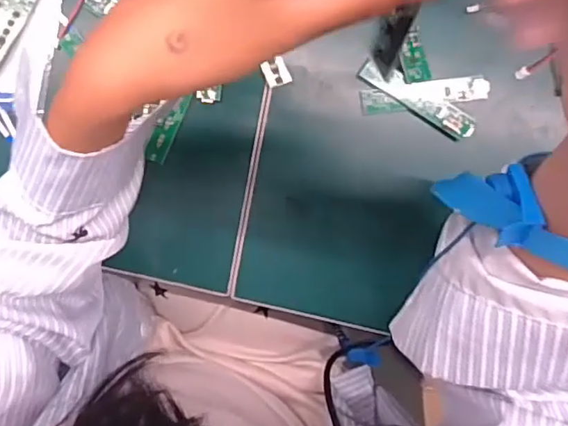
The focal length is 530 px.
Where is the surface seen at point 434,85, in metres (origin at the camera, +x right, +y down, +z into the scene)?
(0.101, -0.094, 0.401)

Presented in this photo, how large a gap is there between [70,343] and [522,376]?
236 millimetres

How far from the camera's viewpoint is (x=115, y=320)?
37.0 cm

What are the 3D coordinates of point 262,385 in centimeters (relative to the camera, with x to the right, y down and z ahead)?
(-2.7, 14.7, 50.8)

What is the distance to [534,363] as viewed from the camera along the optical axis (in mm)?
307

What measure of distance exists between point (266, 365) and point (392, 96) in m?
0.267

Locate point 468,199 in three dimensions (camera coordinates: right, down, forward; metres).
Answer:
(0.080, -0.010, 0.277)

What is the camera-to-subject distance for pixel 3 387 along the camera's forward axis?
0.250m

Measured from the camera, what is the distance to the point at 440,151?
415mm

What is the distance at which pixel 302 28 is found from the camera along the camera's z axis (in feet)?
0.599

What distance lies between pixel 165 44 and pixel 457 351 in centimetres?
22.8

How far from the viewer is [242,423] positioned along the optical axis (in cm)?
47.6

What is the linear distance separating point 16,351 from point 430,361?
0.220 metres

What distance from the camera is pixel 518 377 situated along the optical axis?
12.42 inches

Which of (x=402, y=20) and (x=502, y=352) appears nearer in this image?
(x=402, y=20)

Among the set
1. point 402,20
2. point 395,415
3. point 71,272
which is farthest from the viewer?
point 395,415

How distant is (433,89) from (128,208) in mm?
233

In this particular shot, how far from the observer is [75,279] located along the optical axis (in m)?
0.287

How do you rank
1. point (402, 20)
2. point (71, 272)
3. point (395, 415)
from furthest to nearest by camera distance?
point (395, 415), point (71, 272), point (402, 20)

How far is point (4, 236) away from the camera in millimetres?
275

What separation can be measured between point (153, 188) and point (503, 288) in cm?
24.6

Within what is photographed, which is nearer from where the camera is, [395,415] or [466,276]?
[466,276]

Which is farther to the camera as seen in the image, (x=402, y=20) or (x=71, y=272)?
(x=71, y=272)
